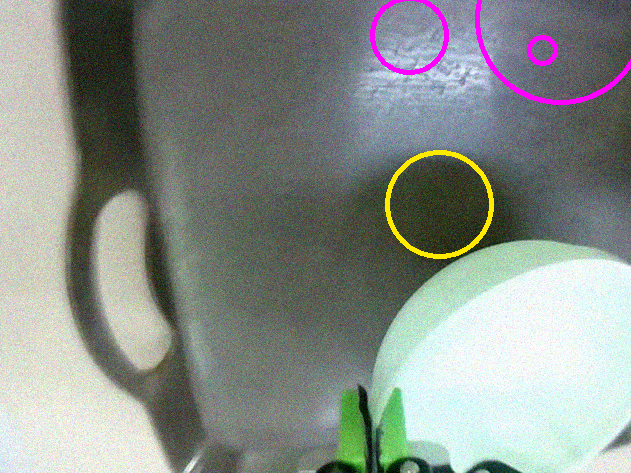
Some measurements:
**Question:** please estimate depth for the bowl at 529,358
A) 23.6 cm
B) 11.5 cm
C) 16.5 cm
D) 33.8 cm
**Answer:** C

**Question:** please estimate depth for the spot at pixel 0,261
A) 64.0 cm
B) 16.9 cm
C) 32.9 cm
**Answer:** B

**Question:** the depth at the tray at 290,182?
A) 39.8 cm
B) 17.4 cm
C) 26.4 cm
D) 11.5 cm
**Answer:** B

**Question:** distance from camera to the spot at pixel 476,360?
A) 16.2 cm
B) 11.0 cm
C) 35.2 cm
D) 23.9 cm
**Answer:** A

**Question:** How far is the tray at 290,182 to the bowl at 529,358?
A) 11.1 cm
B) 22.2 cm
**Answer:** A

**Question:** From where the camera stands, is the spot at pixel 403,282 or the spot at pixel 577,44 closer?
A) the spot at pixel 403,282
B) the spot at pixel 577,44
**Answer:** B

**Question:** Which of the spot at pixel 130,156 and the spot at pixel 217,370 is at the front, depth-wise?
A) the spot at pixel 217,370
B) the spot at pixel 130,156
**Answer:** B

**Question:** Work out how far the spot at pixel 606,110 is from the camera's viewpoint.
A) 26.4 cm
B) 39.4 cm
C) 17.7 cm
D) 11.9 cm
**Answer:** C

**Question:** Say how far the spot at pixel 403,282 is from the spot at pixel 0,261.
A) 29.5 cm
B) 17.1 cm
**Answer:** B

